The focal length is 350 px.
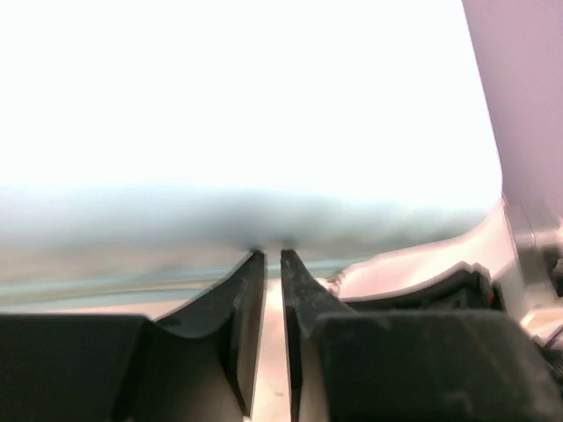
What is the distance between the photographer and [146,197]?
11.1 cm

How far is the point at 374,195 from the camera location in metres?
0.134

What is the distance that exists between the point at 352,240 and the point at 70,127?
0.111m

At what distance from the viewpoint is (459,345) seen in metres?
0.031

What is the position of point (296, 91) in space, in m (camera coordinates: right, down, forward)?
(0.005, -0.045, 0.128)

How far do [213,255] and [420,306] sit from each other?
180 mm

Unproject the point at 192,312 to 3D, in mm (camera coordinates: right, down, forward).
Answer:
(-21, 23, 79)

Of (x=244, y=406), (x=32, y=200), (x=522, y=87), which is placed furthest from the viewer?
(x=522, y=87)

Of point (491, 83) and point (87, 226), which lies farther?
point (491, 83)

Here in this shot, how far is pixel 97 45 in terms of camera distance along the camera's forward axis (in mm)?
111

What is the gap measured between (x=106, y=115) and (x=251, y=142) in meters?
0.047

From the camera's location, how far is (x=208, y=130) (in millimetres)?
116

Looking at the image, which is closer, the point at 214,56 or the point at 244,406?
the point at 244,406

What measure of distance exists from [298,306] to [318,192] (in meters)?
0.054

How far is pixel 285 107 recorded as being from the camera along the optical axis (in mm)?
125

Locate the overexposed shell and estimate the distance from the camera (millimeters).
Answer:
(265,212), 125 millimeters

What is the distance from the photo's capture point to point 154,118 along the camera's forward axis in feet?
0.366

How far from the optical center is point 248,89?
122mm
